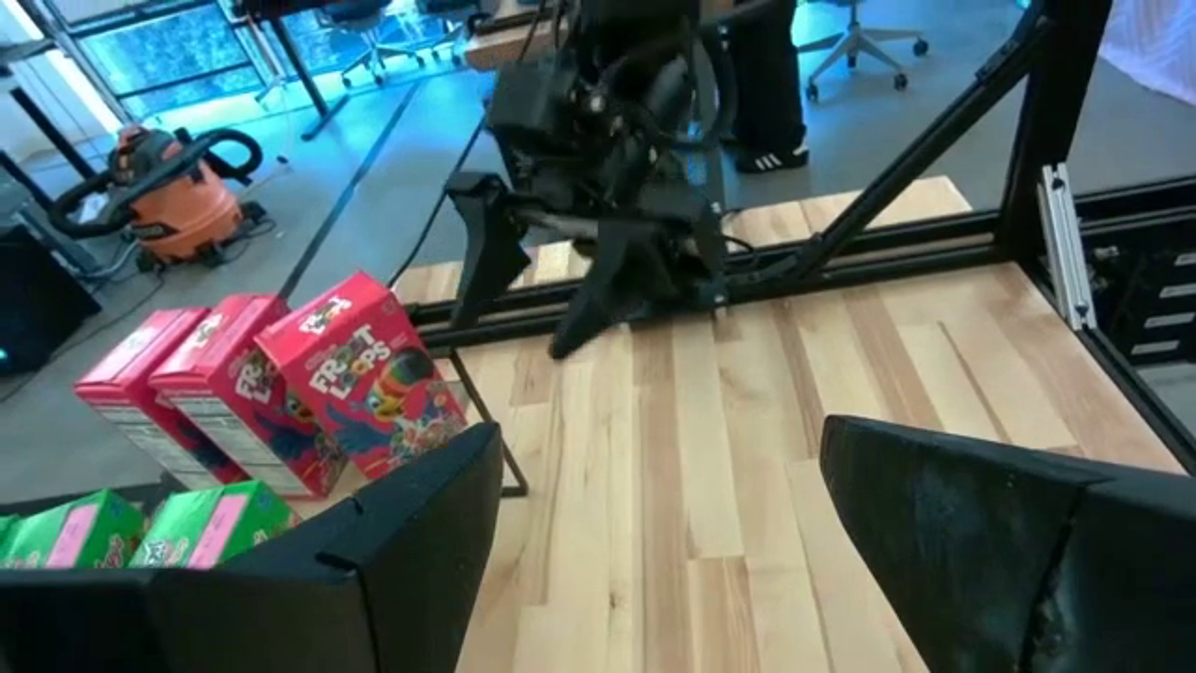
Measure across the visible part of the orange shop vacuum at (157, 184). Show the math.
Real span ≈ 68.5 cm
Edges: (154, 266), (160, 132)
Span in pixels = √((160 - 154)² + (266 - 132)²) = 134 px
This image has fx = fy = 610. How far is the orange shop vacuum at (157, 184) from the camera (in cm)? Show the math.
Depth = focal length · real span / span in pixels = 610 · 68.5 / 134 = 311.8 cm
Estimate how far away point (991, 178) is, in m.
2.064
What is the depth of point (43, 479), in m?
2.035
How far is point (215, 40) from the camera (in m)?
4.047
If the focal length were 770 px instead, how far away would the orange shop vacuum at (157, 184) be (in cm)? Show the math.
Depth = focal length · real span / span in pixels = 770 · 68.5 / 134 = 393.6 cm
